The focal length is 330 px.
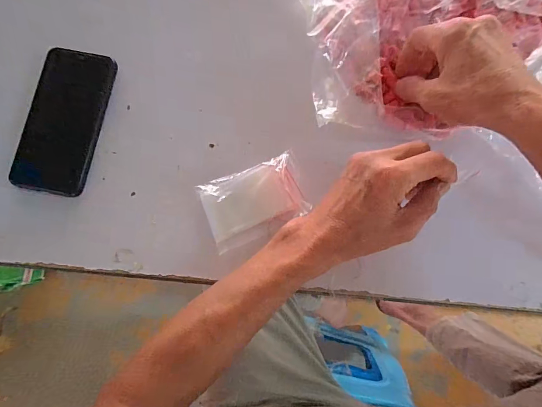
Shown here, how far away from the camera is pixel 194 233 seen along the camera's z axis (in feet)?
1.14

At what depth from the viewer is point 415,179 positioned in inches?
9.86

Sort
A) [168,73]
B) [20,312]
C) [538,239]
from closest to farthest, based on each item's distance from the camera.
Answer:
[538,239]
[168,73]
[20,312]

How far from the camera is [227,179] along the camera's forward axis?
13.41 inches

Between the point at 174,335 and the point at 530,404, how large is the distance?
1.896ft

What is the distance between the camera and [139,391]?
26.8 cm

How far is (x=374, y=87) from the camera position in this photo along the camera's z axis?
0.35 m

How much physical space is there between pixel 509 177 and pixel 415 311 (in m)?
0.55

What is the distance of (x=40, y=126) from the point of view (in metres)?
0.37

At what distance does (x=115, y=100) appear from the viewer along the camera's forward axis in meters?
0.38

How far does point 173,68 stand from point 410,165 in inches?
11.04

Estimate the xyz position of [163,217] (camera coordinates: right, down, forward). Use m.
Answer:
(-0.114, 0.016, 0.356)

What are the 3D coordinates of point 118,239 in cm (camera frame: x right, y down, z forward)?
(-16.0, 3.9, 35.2)

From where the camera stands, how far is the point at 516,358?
567 millimetres

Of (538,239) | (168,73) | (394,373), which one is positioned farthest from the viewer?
(394,373)

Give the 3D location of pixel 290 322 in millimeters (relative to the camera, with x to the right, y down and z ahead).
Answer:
(31, 182, 488)

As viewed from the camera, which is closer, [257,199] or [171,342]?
[171,342]

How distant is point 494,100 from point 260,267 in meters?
0.23

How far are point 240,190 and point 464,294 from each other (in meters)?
0.26

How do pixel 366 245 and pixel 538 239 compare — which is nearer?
pixel 366 245

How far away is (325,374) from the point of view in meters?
0.46

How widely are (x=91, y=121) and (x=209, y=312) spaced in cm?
24.8

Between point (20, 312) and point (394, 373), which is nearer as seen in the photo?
point (394, 373)
